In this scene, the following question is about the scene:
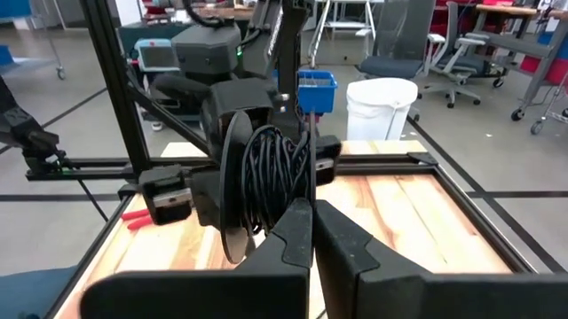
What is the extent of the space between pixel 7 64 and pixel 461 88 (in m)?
5.604

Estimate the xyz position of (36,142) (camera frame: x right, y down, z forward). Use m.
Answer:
(-0.578, -0.044, 0.661)

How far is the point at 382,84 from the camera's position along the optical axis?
1.882m

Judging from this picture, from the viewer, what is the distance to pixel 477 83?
3.940 metres

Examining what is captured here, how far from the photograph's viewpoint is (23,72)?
145.16 inches

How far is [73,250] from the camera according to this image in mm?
1463

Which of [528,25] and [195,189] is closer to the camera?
[195,189]

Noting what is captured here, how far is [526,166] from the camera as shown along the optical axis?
2.198m

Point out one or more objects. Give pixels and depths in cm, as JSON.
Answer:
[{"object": "spool", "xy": [258, 190], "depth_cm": 12.1}]

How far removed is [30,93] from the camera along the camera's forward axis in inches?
132.87

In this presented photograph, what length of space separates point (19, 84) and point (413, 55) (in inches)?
185.34

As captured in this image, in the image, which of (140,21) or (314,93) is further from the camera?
(140,21)

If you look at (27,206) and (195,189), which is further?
(27,206)

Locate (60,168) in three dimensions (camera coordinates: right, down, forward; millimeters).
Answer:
(-559, 19, 707)

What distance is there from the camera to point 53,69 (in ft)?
13.866

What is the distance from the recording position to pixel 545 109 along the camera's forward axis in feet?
10.036

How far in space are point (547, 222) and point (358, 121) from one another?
4.105ft

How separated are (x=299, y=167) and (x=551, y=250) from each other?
2035 millimetres
